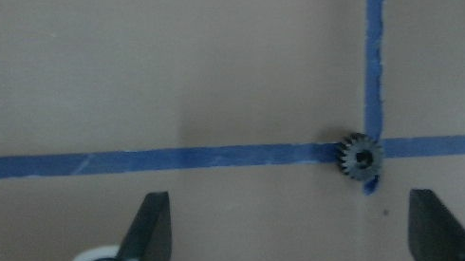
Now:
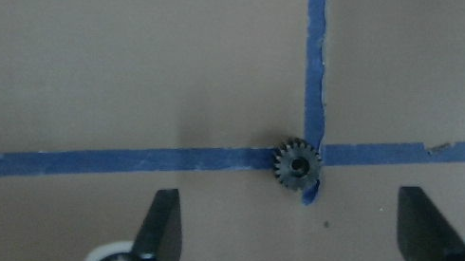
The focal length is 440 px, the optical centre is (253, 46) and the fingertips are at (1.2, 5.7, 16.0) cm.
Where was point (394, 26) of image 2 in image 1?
[445, 26]
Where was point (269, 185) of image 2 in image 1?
[333, 177]
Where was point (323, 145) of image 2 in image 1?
[382, 139]
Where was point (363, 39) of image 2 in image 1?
[417, 39]
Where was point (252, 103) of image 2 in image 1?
[318, 102]
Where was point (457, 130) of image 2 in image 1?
out of view
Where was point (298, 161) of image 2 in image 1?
[362, 154]
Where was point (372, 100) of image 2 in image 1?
[425, 96]
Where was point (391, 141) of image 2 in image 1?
[443, 134]
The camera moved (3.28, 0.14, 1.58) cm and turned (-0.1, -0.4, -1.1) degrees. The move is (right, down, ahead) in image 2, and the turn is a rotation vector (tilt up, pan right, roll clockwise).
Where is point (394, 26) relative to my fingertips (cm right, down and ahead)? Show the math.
In image 1: (445, 26)
Lens distortion: small
Corrected for the turn = (445, 26) rotated by (0.1, 0.4, 1.1) degrees = (449, 29)
Shift in x = 449 - 394 = 55 px
Pixels from centre = 449 - 253 = 196 px
Depth = (focal length * move right - pixels from centre * move ahead) / shift = (440 * 3.28 - 196 * 1.58) / 55 = (1443.2 - 309.68) / 55 = 1133.52 / 55 = 20.6 cm
Right of the camera = (x - centre x) * depth / focal length = (394 - 253) * 20.6 / 440 = 6.6 cm
Down from the camera = (y - centre y) * depth / focal length = (26 - 46) * 20.6 / 440 = -0.9 cm
Offset = (right, down, depth) - fingertips = (6.6, -0.9, 20.6) - (1.2, 5.7, 16.0) = (5.4, -6.6, 4.6) cm
Between the fingers? no
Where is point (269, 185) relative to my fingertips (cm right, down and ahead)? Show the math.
In image 1: (333, 177)
Lens distortion: small
Corrected for the turn = (333, 177) rotated by (0.1, 0.4, 1.1) degrees = (334, 178)
Shift in x = 334 - 269 = 65 px
Pixels from centre = 334 - 253 = 81 px
Depth = (focal length * move right - pixels from centre * move ahead) / shift = (440 * 3.28 - 81 * 1.58) / 65 = (1443.2 - 127.98) / 65 = 1315.22 / 65 = 20.2 cm
Right of the camera = (x - centre x) * depth / focal length = (269 - 253) * 20.2 / 440 = 0.7 cm
Down from the camera = (y - centre y) * depth / focal length = (185 - 46) * 20.2 / 440 = 6.4 cm
Offset = (right, down, depth) - fingertips = (0.7, 6.4, 20.2) - (1.2, 5.7, 16.0) = (-0.5, 0.7, 4.2) cm
Between the fingers? no
